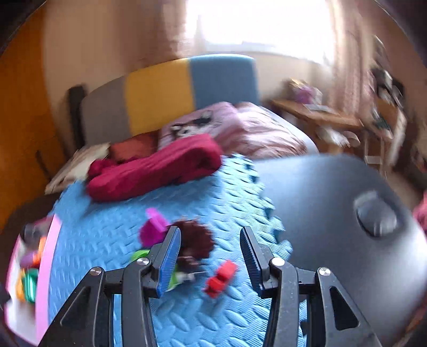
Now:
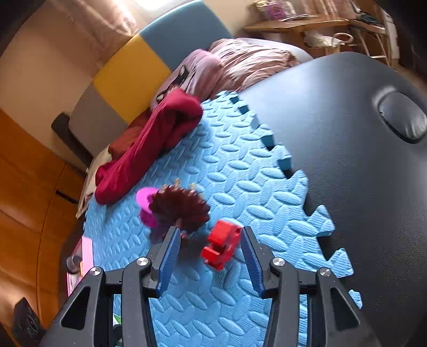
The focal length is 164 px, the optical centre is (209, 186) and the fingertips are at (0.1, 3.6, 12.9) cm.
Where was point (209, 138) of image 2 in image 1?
[219, 191]
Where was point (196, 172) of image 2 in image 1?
[202, 214]
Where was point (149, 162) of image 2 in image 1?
[157, 185]
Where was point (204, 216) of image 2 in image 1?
[207, 250]
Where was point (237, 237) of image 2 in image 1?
[231, 276]
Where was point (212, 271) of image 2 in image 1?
[201, 299]
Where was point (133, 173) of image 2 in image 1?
[138, 187]
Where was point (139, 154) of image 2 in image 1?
[154, 173]
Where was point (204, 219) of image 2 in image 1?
[206, 254]
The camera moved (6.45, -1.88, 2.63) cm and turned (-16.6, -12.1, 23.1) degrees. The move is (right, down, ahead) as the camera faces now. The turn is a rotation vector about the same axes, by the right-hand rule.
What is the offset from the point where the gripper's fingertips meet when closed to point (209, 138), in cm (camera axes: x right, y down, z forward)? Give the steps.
In image 1: (219, 191)
Lens distortion: small
Without the rotation = (219, 191) rotated by (16.6, 12.1, -23.1) degrees = (246, 131)
Disparity in x = 246 - 209 = 37 px
Pixels from centre = 246 - 209 = 37 px
Depth = (focal length · move right - pixels from centre · move ahead) / disparity = (164 · 6.45 - 37 · 2.63) / 37 = (1057.8 - 97.31) / 37 = 960.49 / 37 = 26.0 cm
Right of the camera ≈ -0.1 cm
Down from the camera ≈ -7.8 cm
Offset = (right, down, depth) - fingertips = (-0.1, -7.8, 26.0) - (0.1, 3.6, 12.9) = (-0.2, -11.4, 13.1) cm
If I closed now, would that point be between the fingertips? no
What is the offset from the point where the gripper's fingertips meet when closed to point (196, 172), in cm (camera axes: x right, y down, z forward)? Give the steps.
In image 1: (202, 214)
Lens distortion: small
Without the rotation = (202, 214) rotated by (16.6, 12.1, -23.1) degrees = (238, 161)
Disparity in x = 238 - 196 = 42 px
Pixels from centre = 238 - 209 = 29 px
Depth = (focal length · move right - pixels from centre · move ahead) / disparity = (164 · 6.45 - 29 · 2.63) / 42 = (1057.8 - 76.27) / 42 = 981.53 / 42 = 23.4 cm
Right of the camera = (x - centre x) · depth / focal length = (196 - 209) · 23.4 / 164 = -1.9 cm
Down from the camera = (y - centre y) · depth / focal length = (172 - 186) · 23.4 / 164 = -2.0 cm
Offset = (right, down, depth) - fingertips = (-1.9, -2.0, 23.4) - (0.1, 3.6, 12.9) = (-2.0, -5.6, 10.5) cm
If I closed now, would that point be between the fingertips? no
